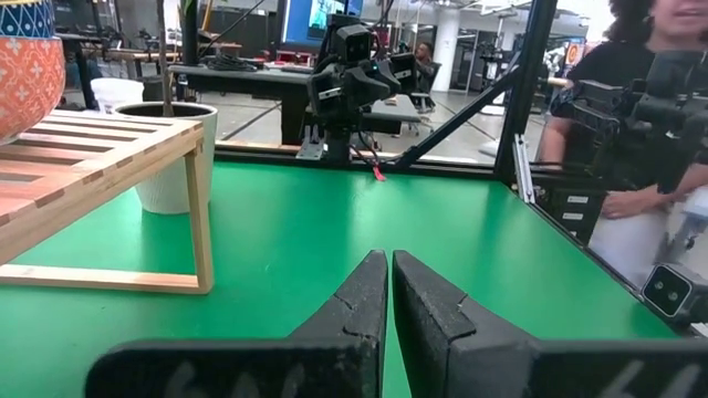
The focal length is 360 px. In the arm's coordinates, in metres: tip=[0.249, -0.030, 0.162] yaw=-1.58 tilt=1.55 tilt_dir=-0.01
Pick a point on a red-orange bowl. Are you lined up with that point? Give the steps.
Red-orange bowl: at (33, 76)
Where the gripper would land if lowered vertically: below the picture
Gap right in the picture ≈ -0.182 m
Gap up in the picture ≈ 0.099 m
Picture right, in the arm's axes = (cos(yaw), sin(yaw)) = (cos(-1.58), sin(-1.58)) = (-0.009, -1.000)
Picture up, in the arm's axes = (-sin(yaw), cos(yaw)) = (1.000, -0.009)
Move = gap right · picture right + gap up · picture up = -0.182 · (-0.009, -1.000) + 0.099 · (1.000, -0.009) = (0.101, 0.181) m
Target = tip + move = (0.249, -0.030) + (0.101, 0.181) = (0.350, 0.151) m
Distance to move = √(0.101² + 0.181²) = 0.207 m
Lined up (within 0.02 m)? 0.207 ≥ 0.02, so no
